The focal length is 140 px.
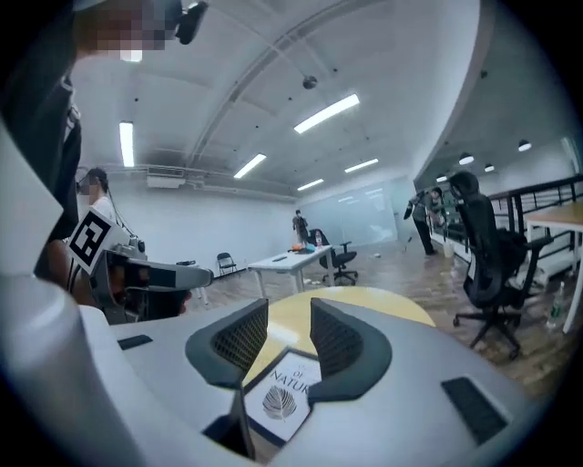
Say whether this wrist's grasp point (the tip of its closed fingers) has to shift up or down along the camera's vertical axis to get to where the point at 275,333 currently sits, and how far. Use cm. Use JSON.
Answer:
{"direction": "down", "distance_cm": 26.9}

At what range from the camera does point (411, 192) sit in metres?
4.072

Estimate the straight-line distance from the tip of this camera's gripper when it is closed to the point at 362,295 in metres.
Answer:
0.543

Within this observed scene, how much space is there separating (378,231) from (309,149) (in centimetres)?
408.0

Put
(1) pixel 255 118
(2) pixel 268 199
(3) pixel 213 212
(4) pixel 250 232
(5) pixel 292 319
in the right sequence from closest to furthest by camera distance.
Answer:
(5) pixel 292 319
(1) pixel 255 118
(3) pixel 213 212
(4) pixel 250 232
(2) pixel 268 199

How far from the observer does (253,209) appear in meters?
5.343

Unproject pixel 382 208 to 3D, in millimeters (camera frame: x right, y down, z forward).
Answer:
(3675, -910, 4822)

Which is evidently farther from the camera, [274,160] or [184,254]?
[274,160]

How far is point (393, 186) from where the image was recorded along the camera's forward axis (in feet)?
14.693

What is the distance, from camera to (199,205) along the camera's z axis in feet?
12.656

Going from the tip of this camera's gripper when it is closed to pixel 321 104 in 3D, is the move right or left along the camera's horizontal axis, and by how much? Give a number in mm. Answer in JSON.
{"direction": "right", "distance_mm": 725}

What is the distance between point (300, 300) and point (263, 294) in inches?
38.08

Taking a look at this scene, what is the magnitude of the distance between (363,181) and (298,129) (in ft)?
13.773

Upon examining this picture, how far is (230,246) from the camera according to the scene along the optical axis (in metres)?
4.436

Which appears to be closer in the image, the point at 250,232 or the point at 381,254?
the point at 381,254

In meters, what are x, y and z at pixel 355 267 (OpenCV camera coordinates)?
(1.508, 0.826, 2.900)

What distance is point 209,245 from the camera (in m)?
3.931

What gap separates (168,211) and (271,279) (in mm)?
3433

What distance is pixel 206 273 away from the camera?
159mm

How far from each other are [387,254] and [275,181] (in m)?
4.817

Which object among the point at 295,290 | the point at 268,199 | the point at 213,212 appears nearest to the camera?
the point at 295,290

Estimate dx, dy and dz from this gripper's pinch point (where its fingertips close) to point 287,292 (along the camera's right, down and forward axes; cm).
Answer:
(-2.9, 105.1, 226.6)

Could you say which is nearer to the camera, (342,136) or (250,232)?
(342,136)

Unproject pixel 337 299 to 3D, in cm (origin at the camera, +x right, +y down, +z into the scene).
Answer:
(19.9, 28.3, 52.0)

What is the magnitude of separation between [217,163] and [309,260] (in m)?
4.352

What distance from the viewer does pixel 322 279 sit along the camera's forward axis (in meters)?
2.629

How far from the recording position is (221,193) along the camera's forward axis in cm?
445.8
